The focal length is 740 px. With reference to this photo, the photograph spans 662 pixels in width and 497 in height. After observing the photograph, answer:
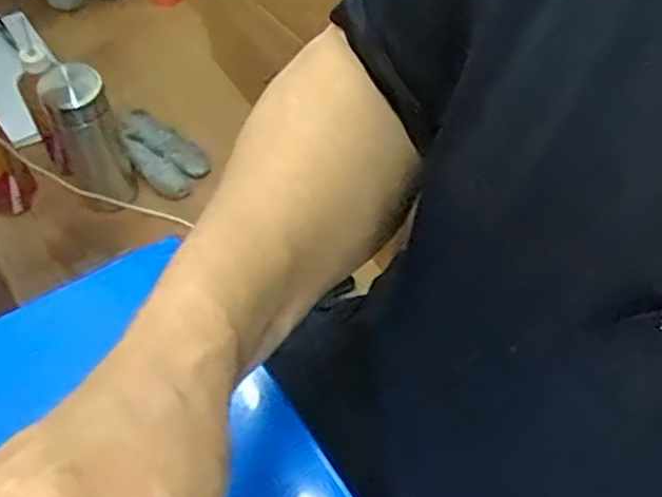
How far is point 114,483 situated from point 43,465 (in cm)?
2.0

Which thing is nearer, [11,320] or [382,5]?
[382,5]

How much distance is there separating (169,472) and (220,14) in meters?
0.72

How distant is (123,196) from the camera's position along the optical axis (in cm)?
98.2

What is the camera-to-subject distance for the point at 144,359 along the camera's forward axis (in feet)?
0.78

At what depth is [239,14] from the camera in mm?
857

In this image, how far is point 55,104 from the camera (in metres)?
0.85

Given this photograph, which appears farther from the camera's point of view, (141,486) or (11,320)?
(11,320)

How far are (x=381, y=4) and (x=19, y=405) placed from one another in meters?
0.29

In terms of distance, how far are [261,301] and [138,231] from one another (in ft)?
2.46

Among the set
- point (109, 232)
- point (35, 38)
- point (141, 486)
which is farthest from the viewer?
point (35, 38)

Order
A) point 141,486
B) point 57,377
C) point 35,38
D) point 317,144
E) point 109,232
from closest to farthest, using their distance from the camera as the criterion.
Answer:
point 141,486, point 317,144, point 57,377, point 109,232, point 35,38

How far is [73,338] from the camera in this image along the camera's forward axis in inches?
16.98

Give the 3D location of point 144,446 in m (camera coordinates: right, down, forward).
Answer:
(-0.053, 0.056, 0.210)

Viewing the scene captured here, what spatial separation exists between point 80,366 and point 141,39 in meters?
0.98

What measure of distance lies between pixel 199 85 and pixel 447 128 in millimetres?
848

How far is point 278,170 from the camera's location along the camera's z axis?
31.9cm

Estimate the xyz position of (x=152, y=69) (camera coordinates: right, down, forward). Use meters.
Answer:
(-0.260, -0.261, 1.101)

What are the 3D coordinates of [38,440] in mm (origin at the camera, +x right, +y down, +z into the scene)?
(-83, 55, 213)

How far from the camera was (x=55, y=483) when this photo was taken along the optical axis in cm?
19.7

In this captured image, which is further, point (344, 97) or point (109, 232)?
point (109, 232)

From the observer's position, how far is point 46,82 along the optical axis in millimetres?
868

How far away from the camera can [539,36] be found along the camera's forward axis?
1.143ft
